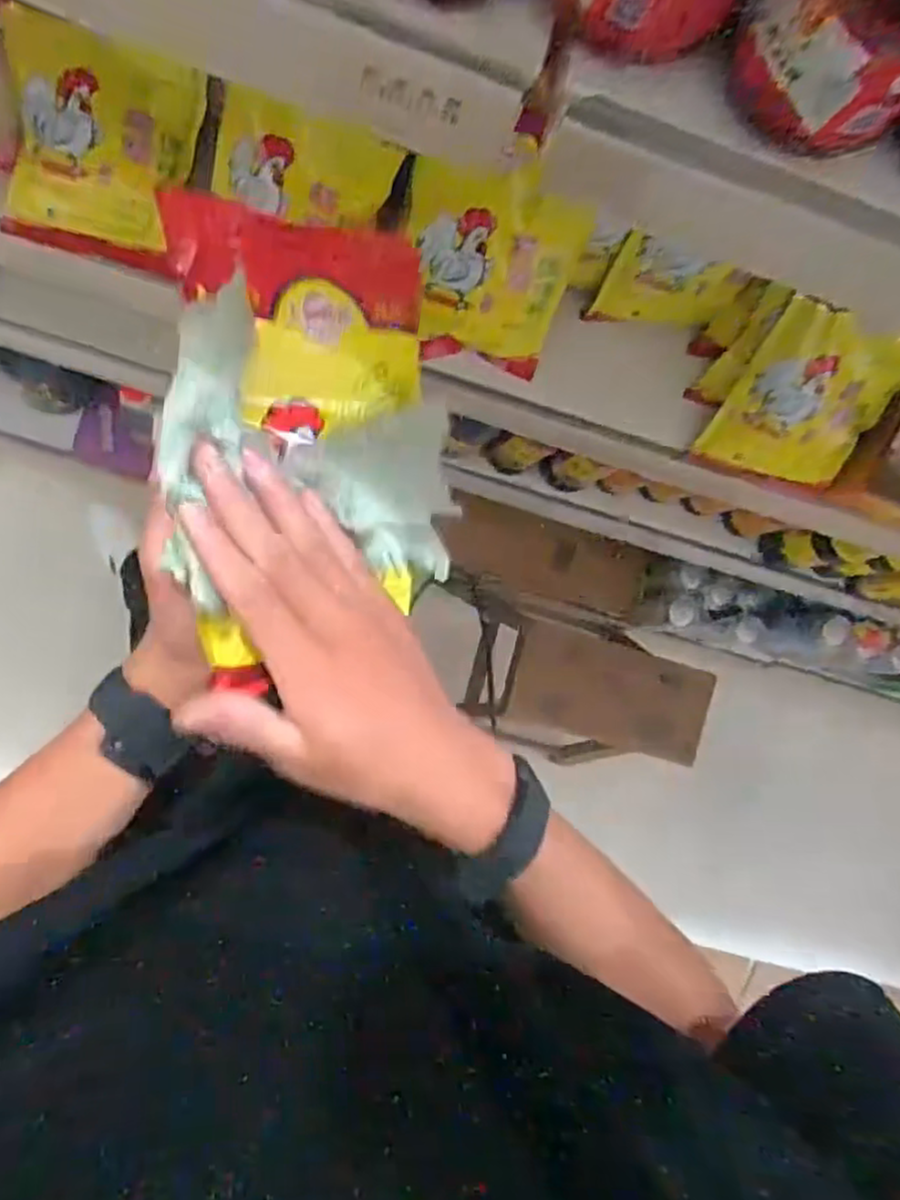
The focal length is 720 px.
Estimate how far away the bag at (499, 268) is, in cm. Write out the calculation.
Endpoints: (526, 170), (526, 380)
True span ≈ 17.2 cm
Span in pixels = 380 - 170 = 210 px
Depth = focal length × true span / span in pixels = 720 × 17.2 / 210 = 59.0 cm
